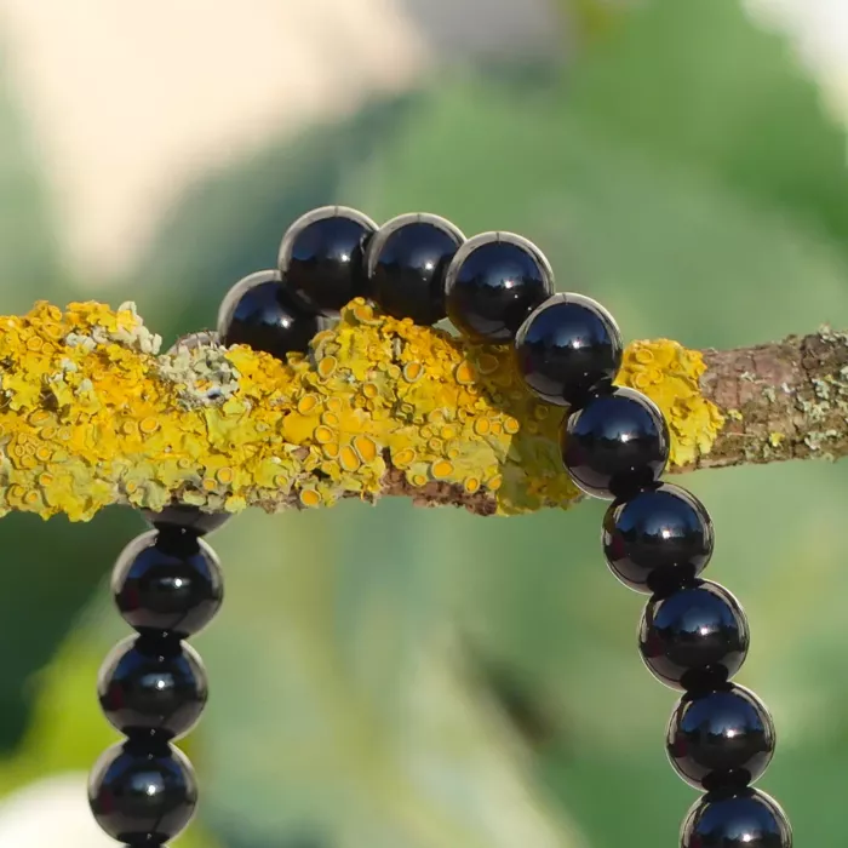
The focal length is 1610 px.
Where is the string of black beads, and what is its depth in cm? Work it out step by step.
Position in the image: (185, 590)
Edges: (113, 837), (311, 217)
Size in the image = √((311 - 113)² + (837 - 217)²) = 651 px
Actual size ≈ 4.8 cm
Distance from the camera = focal length × actual size / size in the image = 1610 × 4.8 / 651 = 11.9 cm
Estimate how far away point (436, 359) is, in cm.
10.6
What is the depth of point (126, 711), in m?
0.119
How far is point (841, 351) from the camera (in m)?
0.107
